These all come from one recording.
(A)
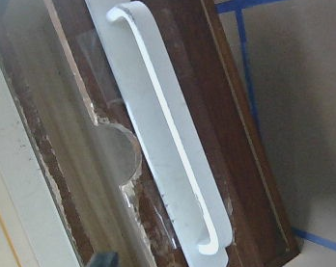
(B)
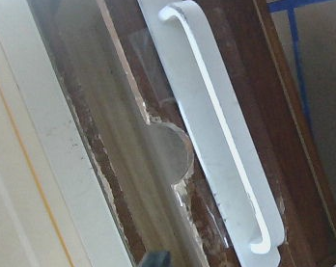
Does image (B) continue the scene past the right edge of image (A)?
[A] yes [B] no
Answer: B
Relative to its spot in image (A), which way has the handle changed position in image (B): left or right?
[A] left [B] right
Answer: B
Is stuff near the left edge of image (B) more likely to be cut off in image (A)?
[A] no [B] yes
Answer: B
